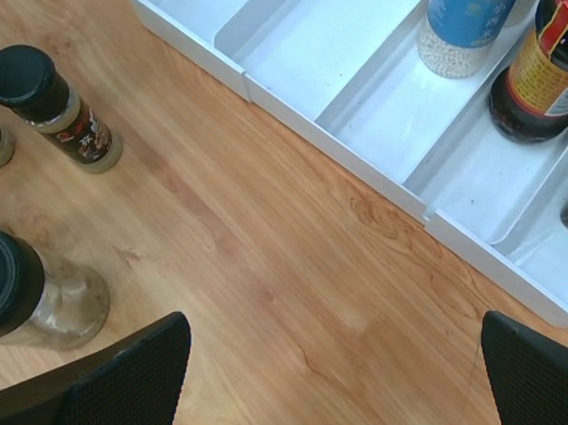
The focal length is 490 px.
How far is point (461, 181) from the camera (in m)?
0.381
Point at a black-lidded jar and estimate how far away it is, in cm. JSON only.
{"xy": [22, 79], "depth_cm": 28.2}
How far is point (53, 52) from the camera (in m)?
0.404
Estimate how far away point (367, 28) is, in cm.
41.1
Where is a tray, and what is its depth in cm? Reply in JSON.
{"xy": [310, 39], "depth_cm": 40.7}
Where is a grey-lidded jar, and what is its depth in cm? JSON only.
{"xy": [10, 293], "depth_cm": 25.1}
